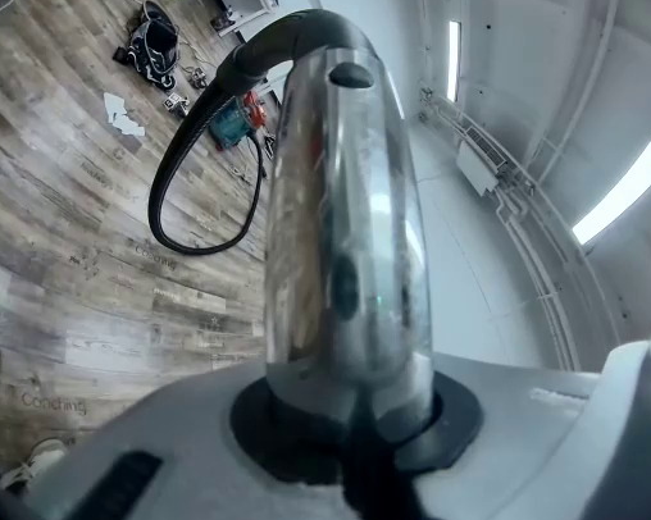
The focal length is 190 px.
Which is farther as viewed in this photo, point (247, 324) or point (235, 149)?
point (235, 149)

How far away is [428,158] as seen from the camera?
10.397ft

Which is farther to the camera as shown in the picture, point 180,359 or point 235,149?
point 235,149

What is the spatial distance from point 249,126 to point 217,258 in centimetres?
97.5

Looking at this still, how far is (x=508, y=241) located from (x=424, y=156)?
7.224ft

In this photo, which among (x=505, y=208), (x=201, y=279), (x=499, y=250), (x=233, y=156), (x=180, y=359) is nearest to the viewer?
(x=180, y=359)

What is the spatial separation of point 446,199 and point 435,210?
32.5 centimetres

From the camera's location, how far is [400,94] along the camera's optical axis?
3000 mm

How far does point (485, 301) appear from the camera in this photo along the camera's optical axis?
2105 mm

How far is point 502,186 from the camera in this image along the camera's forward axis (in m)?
1.95

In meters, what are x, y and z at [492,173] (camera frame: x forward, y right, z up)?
(1.978, 2.306, 1.191)

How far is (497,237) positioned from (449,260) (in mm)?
913

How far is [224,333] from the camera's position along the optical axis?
3.090ft

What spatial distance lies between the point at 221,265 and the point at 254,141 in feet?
3.33

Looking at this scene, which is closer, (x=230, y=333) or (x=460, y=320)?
(x=230, y=333)

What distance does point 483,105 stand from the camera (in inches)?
75.45

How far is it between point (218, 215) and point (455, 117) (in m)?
3.97

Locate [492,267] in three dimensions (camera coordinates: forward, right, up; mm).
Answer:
(2196, 2364, -133)

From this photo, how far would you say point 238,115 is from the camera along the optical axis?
1.12 m

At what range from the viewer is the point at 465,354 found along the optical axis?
6.534ft

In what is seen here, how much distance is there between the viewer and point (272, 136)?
2239 millimetres

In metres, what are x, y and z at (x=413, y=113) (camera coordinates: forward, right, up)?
(3.397, 1.909, 3.290)

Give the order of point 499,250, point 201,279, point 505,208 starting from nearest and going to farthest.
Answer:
point 201,279 → point 505,208 → point 499,250
